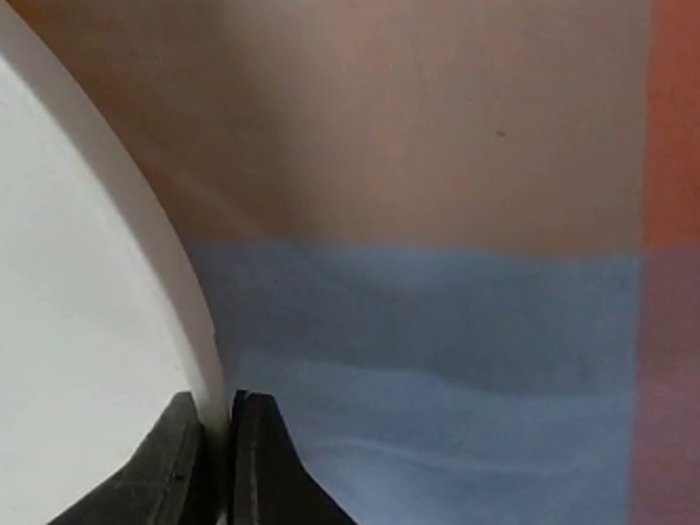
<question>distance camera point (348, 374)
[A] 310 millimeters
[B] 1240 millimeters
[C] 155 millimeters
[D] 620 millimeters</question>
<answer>[C]</answer>
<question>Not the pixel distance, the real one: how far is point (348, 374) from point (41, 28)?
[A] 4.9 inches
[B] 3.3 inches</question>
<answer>[B]</answer>
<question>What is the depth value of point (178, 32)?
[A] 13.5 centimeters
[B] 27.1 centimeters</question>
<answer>[A]</answer>
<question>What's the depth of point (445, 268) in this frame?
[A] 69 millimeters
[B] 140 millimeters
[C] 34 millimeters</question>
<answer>[B]</answer>
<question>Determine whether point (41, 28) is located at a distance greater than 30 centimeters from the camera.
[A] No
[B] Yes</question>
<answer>[A]</answer>
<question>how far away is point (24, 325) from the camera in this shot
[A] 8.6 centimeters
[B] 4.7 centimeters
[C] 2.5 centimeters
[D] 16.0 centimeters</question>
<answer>[D]</answer>
